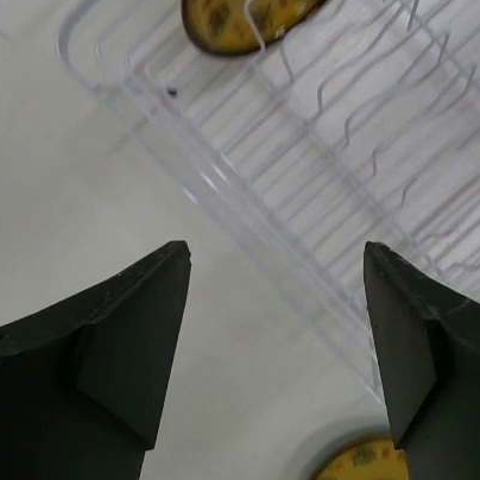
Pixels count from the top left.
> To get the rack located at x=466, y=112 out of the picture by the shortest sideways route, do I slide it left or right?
right
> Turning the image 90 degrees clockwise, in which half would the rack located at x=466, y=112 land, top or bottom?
bottom
